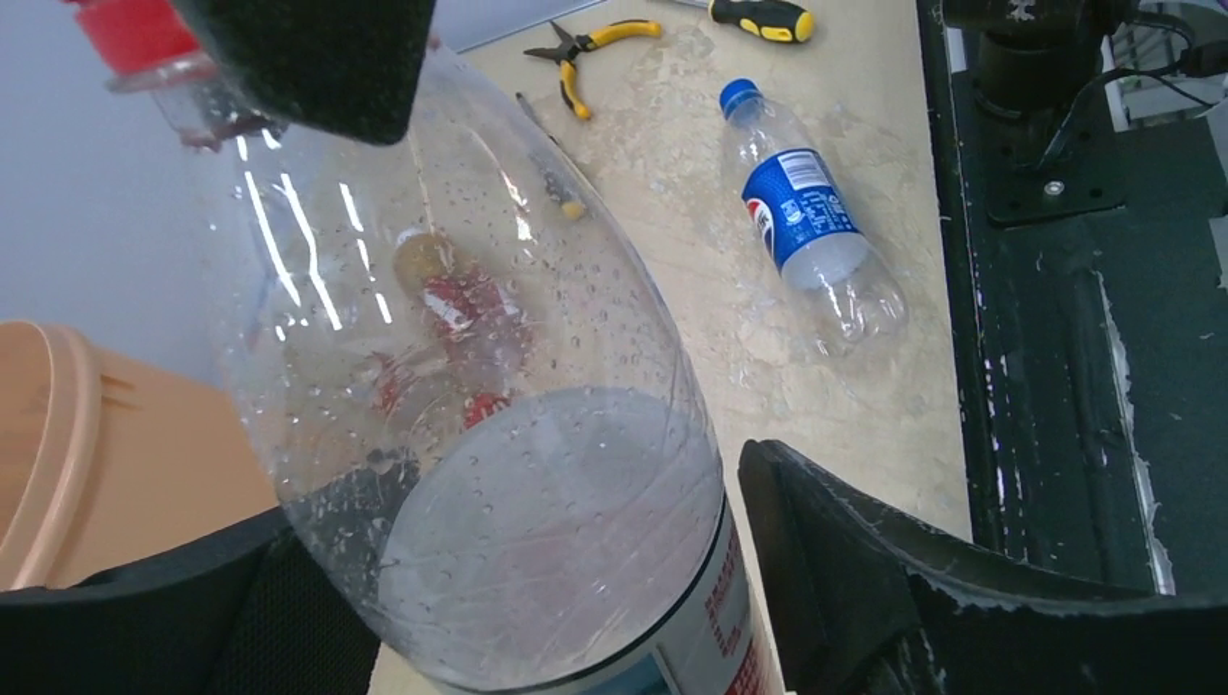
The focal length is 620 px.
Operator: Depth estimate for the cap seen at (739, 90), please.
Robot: 17.9 inches
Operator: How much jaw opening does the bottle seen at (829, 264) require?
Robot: 2.1 inches
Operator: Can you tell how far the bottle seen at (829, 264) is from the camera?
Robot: 14.4 inches
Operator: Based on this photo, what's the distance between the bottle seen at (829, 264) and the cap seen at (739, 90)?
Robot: 6.7 inches
